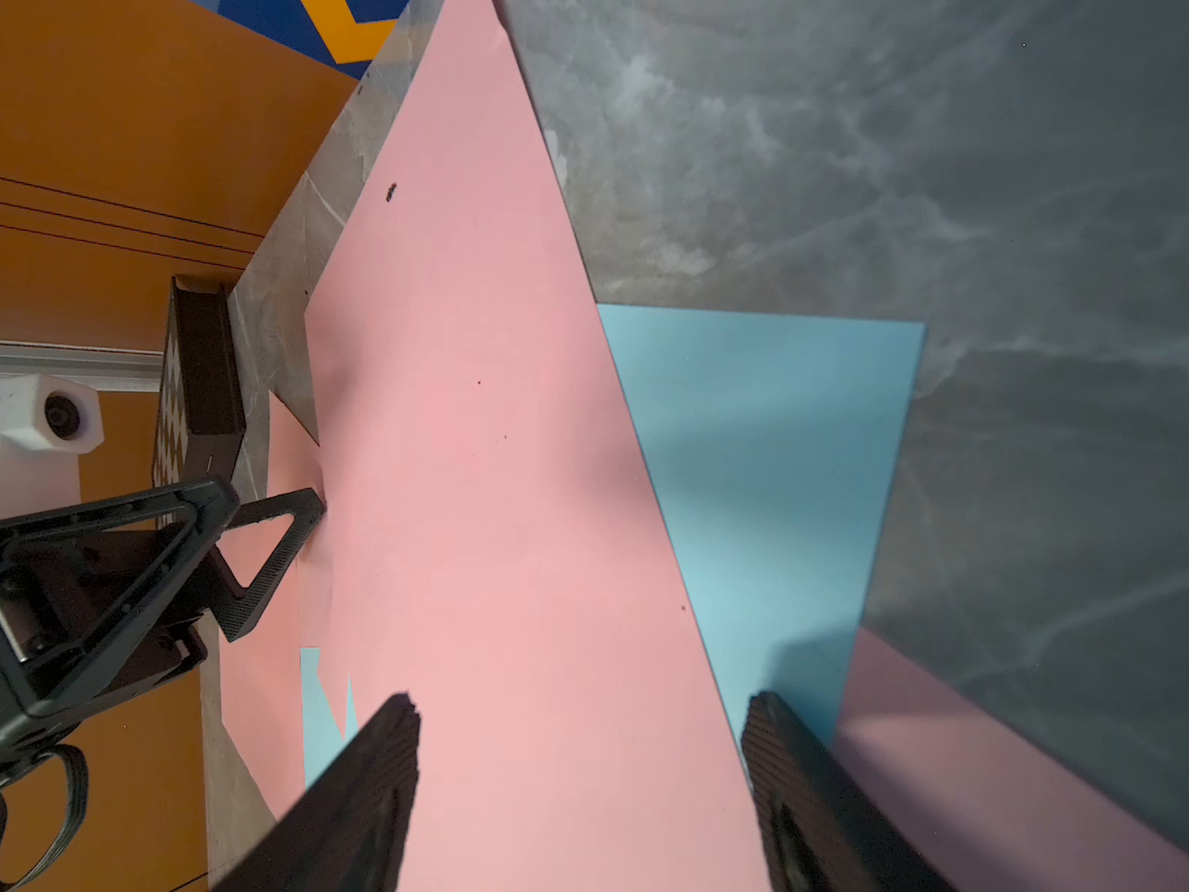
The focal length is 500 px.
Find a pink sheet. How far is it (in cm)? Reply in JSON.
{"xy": [511, 608], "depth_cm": 15.7}
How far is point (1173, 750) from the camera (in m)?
0.06
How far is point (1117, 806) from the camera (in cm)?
6.5
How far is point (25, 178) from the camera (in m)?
0.31
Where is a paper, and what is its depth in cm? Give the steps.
Location: (769, 404)
Endpoints: (737, 738), (762, 314)
Apparent span = sqrt((762 - 737)^2 + (738 - 314)^2) = 425 px
True span: about 8.1 cm
Distance from the camera = focal length * true span / apparent span = 500 * 8.1 / 425 = 9.5 cm
